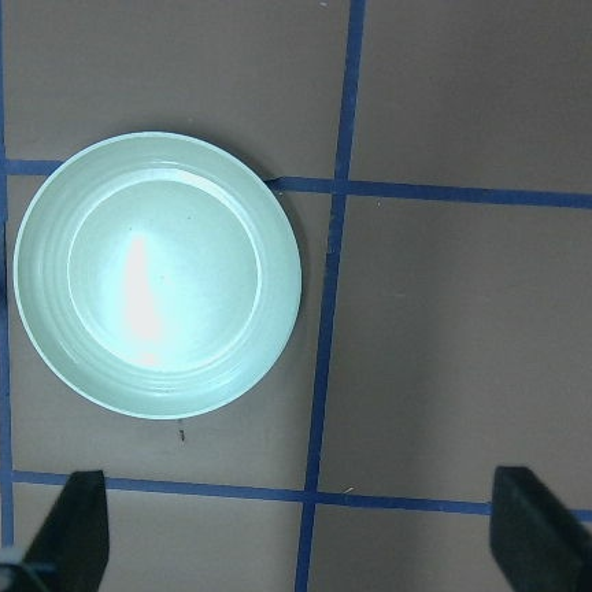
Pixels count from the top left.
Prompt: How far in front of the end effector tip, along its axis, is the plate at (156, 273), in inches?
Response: 11.9in

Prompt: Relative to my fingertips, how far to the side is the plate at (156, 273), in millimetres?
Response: left 86mm

